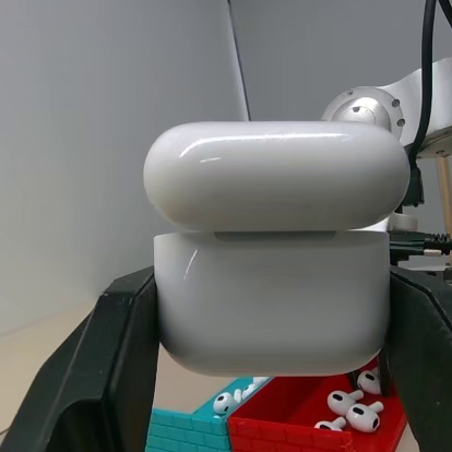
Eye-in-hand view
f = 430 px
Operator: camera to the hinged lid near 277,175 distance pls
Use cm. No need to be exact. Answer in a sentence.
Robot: Relative to the camera, the hinged lid near 277,175 sits at a depth of 7 cm.
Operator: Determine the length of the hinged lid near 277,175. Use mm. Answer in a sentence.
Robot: Based on the photo, the length of the hinged lid near 277,175 is estimated at 48 mm.
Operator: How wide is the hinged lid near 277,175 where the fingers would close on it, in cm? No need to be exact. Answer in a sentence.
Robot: The hinged lid near 277,175 measures 2 cm across.
